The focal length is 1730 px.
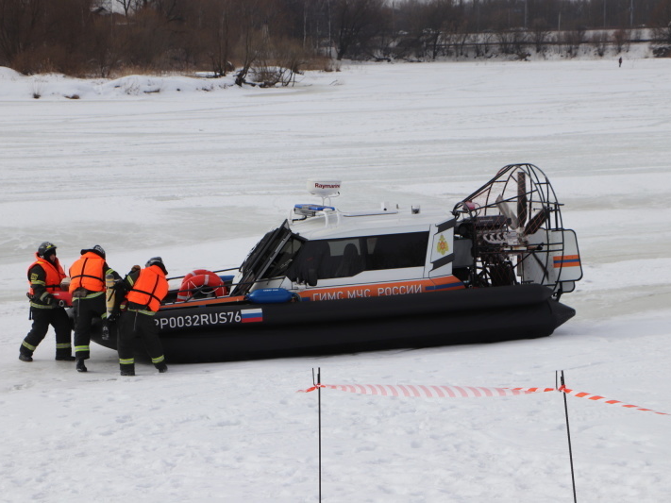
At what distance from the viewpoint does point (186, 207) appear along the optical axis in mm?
32446

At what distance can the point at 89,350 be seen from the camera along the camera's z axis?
1718cm

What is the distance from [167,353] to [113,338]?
22.5 inches

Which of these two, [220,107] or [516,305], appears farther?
[220,107]

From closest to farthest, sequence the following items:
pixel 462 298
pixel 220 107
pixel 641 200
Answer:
pixel 462 298 → pixel 641 200 → pixel 220 107

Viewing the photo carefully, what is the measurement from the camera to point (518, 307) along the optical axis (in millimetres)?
17563

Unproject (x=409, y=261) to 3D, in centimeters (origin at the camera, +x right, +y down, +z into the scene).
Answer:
(75, 11, 1755)

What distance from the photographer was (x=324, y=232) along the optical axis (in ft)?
56.6

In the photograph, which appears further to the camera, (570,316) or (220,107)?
(220,107)

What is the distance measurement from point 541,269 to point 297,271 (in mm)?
2915

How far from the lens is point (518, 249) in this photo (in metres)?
18.5

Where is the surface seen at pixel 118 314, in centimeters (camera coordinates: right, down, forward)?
(-211, 62, 1681)

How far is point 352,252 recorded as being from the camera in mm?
17361

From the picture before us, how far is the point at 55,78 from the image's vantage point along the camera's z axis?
77459 mm

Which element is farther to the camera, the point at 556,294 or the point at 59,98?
the point at 59,98

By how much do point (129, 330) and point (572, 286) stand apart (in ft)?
17.0

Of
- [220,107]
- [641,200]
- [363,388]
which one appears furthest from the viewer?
[220,107]

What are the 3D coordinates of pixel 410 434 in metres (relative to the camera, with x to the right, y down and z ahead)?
(0.53, 1.27, 12.03)

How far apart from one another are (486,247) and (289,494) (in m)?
8.43

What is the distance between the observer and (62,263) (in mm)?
25732

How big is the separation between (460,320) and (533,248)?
159cm

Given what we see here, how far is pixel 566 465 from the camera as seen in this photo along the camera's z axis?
10.8 metres

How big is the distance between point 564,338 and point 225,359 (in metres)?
3.53
